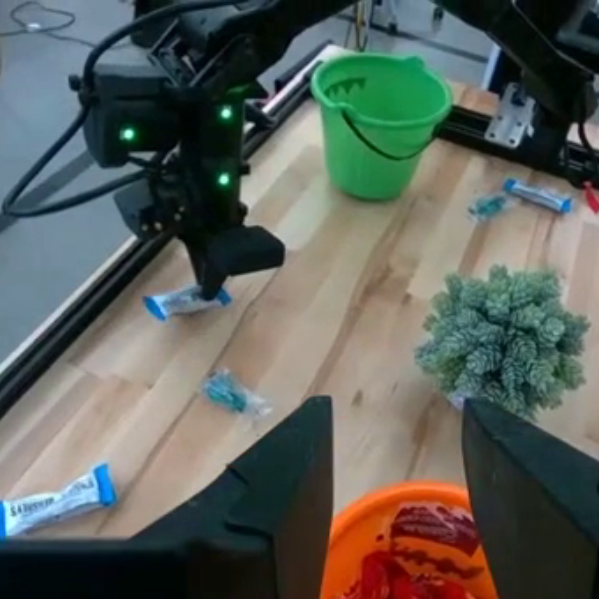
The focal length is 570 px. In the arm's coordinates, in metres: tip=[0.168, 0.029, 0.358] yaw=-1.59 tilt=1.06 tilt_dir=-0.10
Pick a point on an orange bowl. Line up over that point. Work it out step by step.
Orange bowl: pixel (407, 520)
Spot straight below the gripper: below the image
Error right in the image ~ 0.065 m
Error up in the image ~ 0.084 m
Image right, in the arm's axes = (cos(yaw), sin(yaw)) = (cos(-1.59), sin(-1.59)) = (-0.019, -1.000)
Image up, in the arm's axes = (-sin(yaw), cos(yaw)) = (1.000, -0.019)
Move = error right * image right + error up * image up = 0.065 * (-0.019, -1.000) + 0.084 * (1.000, -0.019) = (0.083, -0.067) m
Target = tip + move = (0.168, 0.029) + (0.083, -0.067) = (0.251, -0.038) m
Distance to move = sqrt(0.083**2 + (-0.067)**2) = 0.107 m
Lined up to begin with (within 0.02 m)? 0.107 >= 0.02, so no
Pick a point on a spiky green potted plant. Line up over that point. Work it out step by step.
Spiky green potted plant: pixel (497, 354)
Spot straight below the gripper: below the image
Error right in the image ~ 0.146 m
Error up in the image ~ 0.219 m
Image right, in the arm's axes = (cos(yaw), sin(yaw)) = (cos(-1.59), sin(-1.59)) = (-0.019, -1.000)
Image up, in the arm's axes = (-sin(yaw), cos(yaw)) = (1.000, -0.019)
Move = error right * image right + error up * image up = 0.146 * (-0.019, -1.000) + 0.219 * (1.000, -0.019) = (0.216, -0.150) m
Target = tip + move = (0.168, 0.029) + (0.216, -0.150) = (0.384, -0.121) m
Distance to move = sqrt(0.216**2 + (-0.150)**2) = 0.263 m
Lined up to begin with (within 0.02 m)? 0.263 >= 0.02, so no
